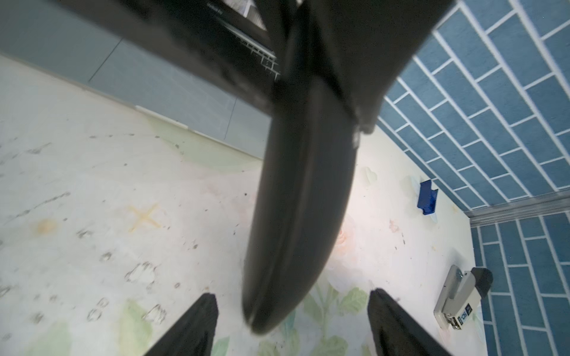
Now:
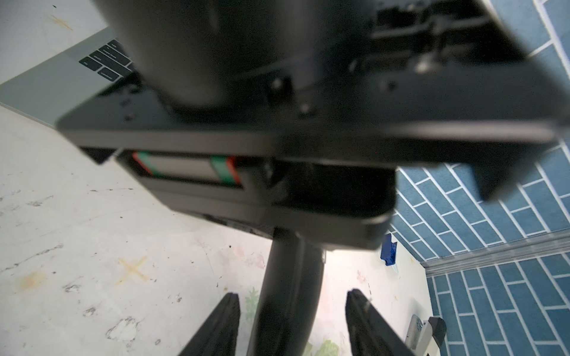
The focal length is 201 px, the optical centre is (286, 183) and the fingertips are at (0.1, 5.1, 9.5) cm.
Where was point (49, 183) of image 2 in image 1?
[46, 130]
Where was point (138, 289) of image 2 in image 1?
[152, 236]
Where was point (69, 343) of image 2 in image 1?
[90, 284]
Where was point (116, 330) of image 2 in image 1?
[135, 274]
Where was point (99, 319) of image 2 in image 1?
[117, 263]
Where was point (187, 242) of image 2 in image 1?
[199, 190]
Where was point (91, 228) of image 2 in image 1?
[96, 176]
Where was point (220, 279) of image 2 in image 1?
[236, 227]
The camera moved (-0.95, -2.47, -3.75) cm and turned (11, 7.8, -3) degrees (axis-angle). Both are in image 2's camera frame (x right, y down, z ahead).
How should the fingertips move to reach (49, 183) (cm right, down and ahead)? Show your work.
Match in image 1: (46, 130)
Lens distortion: small
With the camera's turn undone = (46, 130) rotated by (-11, -7.8, 3) degrees = (-17, 148)
Parallax in x = -17 − 49 = -66 px
Pixels from centre = -17 − 286 = -303 px
Depth = (focal length × move right − pixels from centre × move ahead) ÷ parallax = (201 × (-0.95) − (-303) × (-3.75)) ÷ (-66) = (-190.95 − 1136.25) ÷ (-66) = -1327.2 ÷ (-66) = 20.1 cm
Right of the camera ≈ -23.9 cm
Down from the camera ≈ 0.0 cm
Offset = (right, down, depth) − fingertips = (-23.9, 0.0, 20.1) − (0.1, 5.1, 9.5) = (-24.0, -5.1, 10.6) cm
Would the fingertips close on that exact spot? no
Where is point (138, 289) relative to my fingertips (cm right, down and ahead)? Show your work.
Match in image 1: (152, 236)
Lens distortion: small
With the camera's turn undone = (152, 236) rotated by (-11, -7.8, 3) degrees = (91, 280)
Parallax in x = 91 − 138 = -47 px
Pixels from centre = 91 − 286 = -195 px
Depth = (focal length × move right − pixels from centre × move ahead) ÷ parallax = (201 × (-0.95) − (-195) × (-3.75)) ÷ (-47) = (-190.95 − 731.25) ÷ (-47) = -922.2 ÷ (-47) = 19.6 cm
Right of the camera ≈ -14.6 cm
Down from the camera ≈ 9.7 cm
Offset = (right, down, depth) − fingertips = (-14.6, 9.7, 19.6) − (0.1, 5.1, 9.5) = (-14.7, 4.6, 10.1) cm
Would the fingertips close on that exact spot? no
